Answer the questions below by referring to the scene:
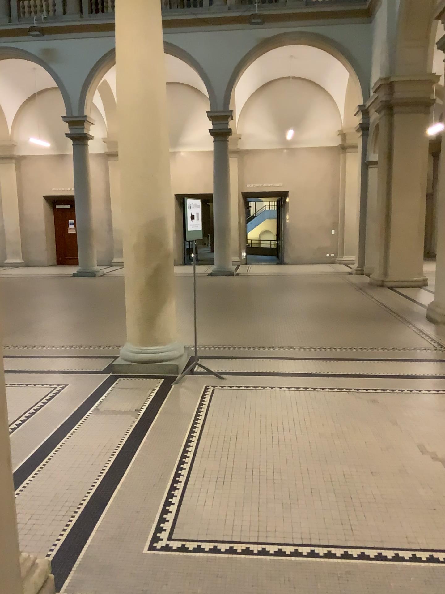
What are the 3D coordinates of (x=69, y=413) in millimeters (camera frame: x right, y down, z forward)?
(-1259, 1014, 4074)

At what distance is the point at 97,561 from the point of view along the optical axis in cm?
231

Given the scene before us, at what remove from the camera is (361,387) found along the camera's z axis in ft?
15.0

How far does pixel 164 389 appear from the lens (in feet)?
15.3

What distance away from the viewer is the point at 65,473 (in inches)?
123

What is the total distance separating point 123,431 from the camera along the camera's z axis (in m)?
3.73

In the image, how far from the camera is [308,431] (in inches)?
145

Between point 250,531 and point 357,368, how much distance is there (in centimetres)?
280

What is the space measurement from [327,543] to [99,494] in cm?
131

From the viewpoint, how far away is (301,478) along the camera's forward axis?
9.94 ft

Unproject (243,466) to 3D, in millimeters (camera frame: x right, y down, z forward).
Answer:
(141, 1139, 3189)

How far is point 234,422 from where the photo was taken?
12.8 feet

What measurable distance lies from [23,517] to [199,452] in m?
1.18

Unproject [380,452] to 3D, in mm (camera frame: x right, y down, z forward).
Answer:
(1077, 1099, 3340)

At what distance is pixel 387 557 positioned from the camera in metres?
2.31
